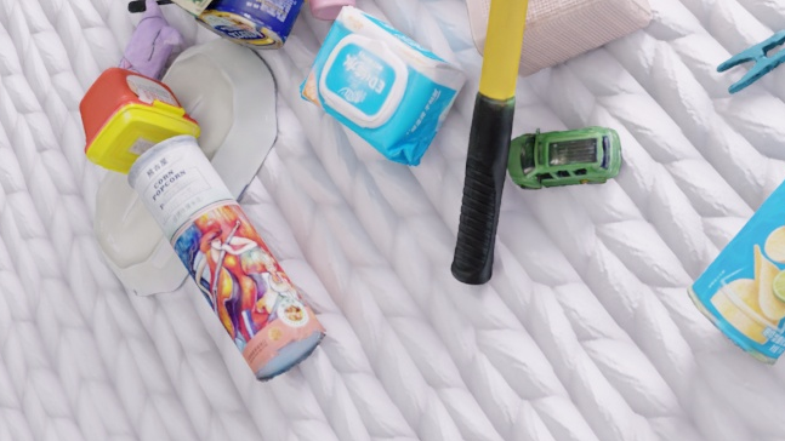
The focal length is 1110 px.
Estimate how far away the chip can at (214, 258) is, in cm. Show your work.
Edge pixels: (152, 146), (298, 364)
True span across the line of sight ≈ 22.3 cm
Span in the image = √((298 − 152)² + (364 − 146)²) = 262 px
Depth = focal length × true span / span in the image = 1110 × 22.3 / 262 = 94.5 cm
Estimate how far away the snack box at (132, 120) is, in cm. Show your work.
Edge pixels: (86, 155), (181, 105)
True span across the line of sight ≈ 9.8 cm
Span in the image = √((181 − 86)² + (155 − 105)²) = 107 px
Depth = focal length × true span / span in the image = 1110 × 9.8 / 107 = 101.7 cm
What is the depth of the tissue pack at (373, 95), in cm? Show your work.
Edge pixels: (318, 51), (441, 123)
True span across the line of sight ≈ 11.7 cm
Span in the image = √((441 − 318)² + (123 − 51)²) = 143 px
Depth = focal length × true span / span in the image = 1110 × 11.7 / 143 = 90.8 cm
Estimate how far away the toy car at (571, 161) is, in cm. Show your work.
Edge pixels: (507, 164), (621, 153)
True span across the line of sight ≈ 8.4 cm
Span in the image = √((621 − 507)² + (164 − 153)²) = 115 px
Depth = focal length × true span / span in the image = 1110 × 8.4 / 115 = 81.1 cm
